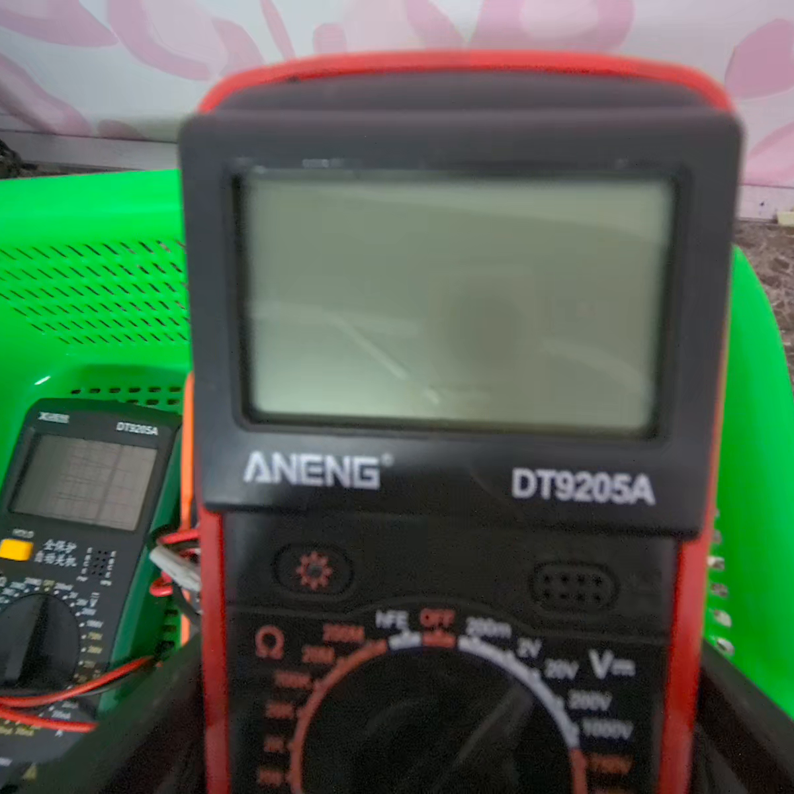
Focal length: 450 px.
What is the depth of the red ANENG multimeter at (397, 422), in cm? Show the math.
True size ≈ 7.0 cm
Endpoints: (186, 422), (719, 422)
Size in pixels = 719 − 186 = 533 px
Distance from the camera = focal length × true size ÷ size in pixels = 450 × 7.0 ÷ 533 = 5.9 cm
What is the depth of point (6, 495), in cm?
20.3
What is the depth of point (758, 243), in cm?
23.7
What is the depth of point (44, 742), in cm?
17.8
